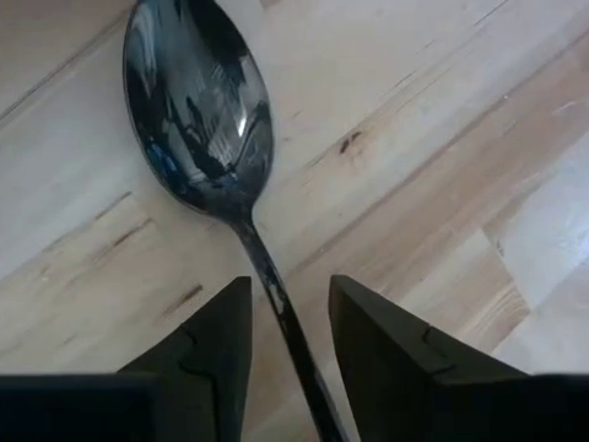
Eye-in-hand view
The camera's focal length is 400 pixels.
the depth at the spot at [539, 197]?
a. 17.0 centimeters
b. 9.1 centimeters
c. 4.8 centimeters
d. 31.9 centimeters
a
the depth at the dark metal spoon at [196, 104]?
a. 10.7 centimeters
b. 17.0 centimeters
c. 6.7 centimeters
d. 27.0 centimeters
a
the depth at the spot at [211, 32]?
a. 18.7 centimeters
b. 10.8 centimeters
b
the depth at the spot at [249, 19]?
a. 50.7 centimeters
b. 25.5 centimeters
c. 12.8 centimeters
c
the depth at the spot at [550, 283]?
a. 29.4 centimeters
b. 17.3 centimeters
b
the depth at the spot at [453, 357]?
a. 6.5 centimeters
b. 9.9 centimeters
a
